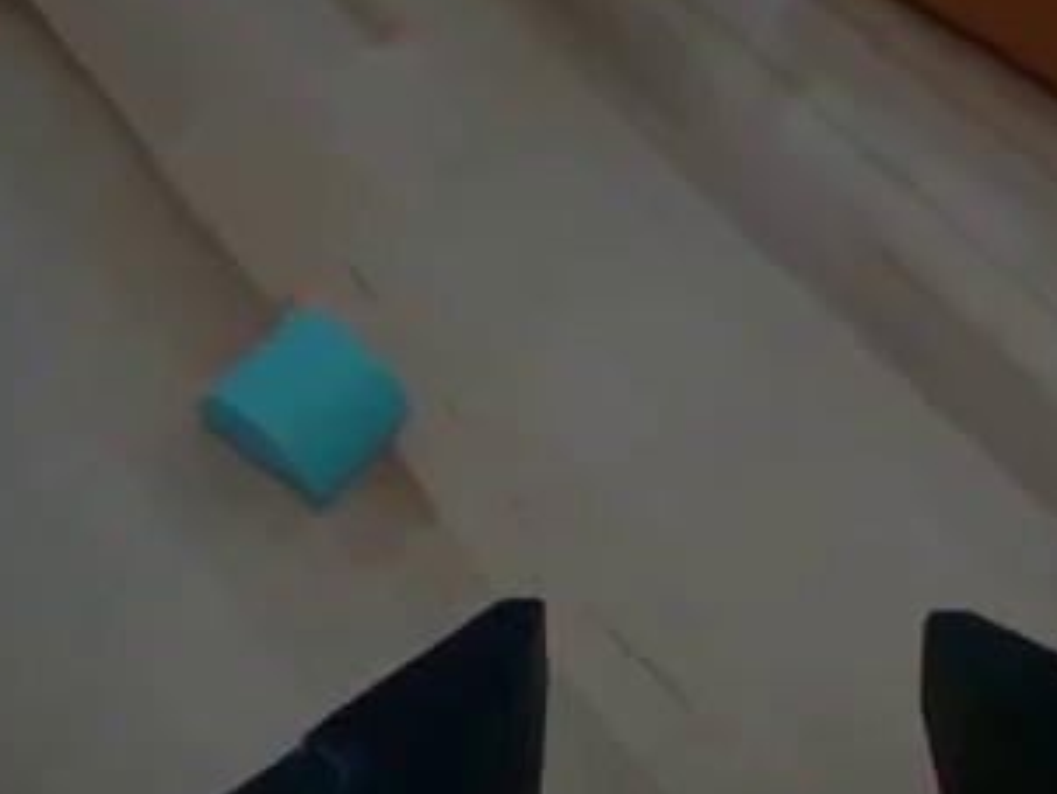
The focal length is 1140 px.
Is the light blue block @ x=306, y=410's width under 0.8 in?
No
